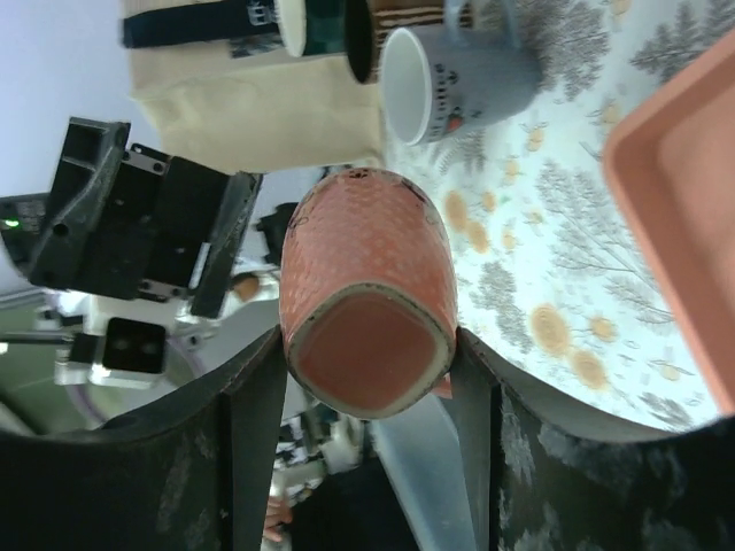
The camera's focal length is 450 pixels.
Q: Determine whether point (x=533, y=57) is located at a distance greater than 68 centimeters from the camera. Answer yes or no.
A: No.
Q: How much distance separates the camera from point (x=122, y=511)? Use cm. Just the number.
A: 5.6
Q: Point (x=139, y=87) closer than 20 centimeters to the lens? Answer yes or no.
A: No.
